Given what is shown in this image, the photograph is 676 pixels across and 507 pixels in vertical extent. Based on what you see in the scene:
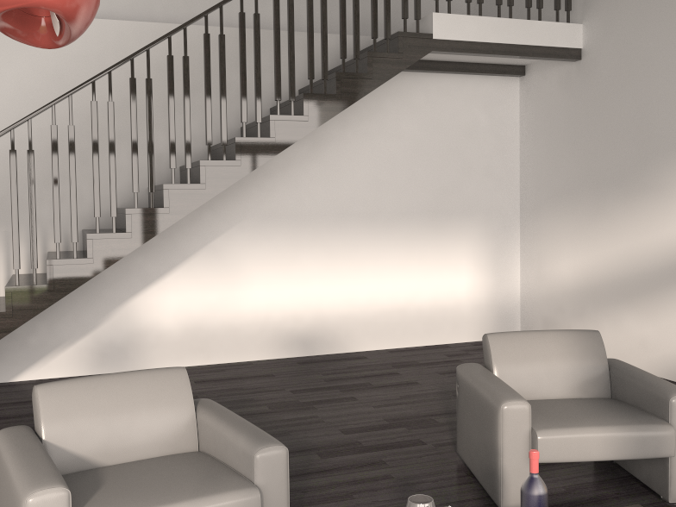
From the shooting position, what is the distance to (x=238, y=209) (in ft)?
22.5

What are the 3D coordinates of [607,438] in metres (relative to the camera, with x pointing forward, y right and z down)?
(3.42, 1.20, 0.82)

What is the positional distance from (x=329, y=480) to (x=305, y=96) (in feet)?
10.3

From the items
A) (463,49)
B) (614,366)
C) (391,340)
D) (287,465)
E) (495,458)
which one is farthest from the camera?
(391,340)

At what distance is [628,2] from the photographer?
6.28 meters

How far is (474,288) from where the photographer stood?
7749 millimetres

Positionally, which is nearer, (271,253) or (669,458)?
(669,458)

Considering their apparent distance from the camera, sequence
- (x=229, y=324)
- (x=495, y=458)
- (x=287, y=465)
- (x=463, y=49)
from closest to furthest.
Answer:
1. (x=287, y=465)
2. (x=495, y=458)
3. (x=463, y=49)
4. (x=229, y=324)

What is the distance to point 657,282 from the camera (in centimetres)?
611

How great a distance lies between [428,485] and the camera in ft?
12.7

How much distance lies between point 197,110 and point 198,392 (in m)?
2.47

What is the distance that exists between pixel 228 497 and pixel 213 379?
3.61m

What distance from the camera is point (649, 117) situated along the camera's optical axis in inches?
241

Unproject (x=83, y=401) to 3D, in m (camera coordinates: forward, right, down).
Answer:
(3.14, -1.04, 0.61)

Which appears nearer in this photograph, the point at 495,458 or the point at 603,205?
the point at 495,458

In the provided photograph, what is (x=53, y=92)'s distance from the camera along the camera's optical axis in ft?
20.6

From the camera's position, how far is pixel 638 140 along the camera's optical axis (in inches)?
246

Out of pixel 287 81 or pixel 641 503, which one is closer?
pixel 641 503

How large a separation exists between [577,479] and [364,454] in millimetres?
1158

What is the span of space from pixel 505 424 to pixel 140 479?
160 centimetres

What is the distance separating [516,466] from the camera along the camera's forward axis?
3.46m

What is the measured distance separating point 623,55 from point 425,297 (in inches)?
112

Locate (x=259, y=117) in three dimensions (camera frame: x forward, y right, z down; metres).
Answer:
(5.88, -0.60, -1.05)
